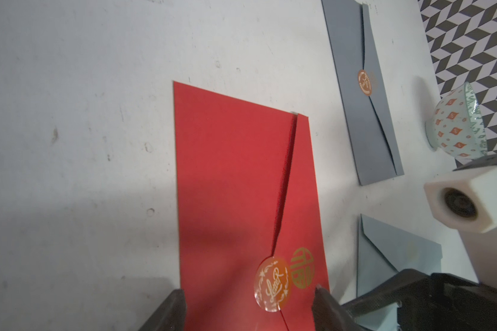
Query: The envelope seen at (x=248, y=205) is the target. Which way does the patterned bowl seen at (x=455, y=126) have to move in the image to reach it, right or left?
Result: Left
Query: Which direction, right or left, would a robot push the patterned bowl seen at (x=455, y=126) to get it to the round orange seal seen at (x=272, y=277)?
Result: Left
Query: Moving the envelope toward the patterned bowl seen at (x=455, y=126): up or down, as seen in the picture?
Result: Up
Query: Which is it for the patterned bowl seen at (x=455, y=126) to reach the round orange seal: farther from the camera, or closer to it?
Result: Closer
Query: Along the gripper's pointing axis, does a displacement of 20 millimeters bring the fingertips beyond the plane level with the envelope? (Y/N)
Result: N
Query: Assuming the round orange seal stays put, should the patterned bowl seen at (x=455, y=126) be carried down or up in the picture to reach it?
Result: Down
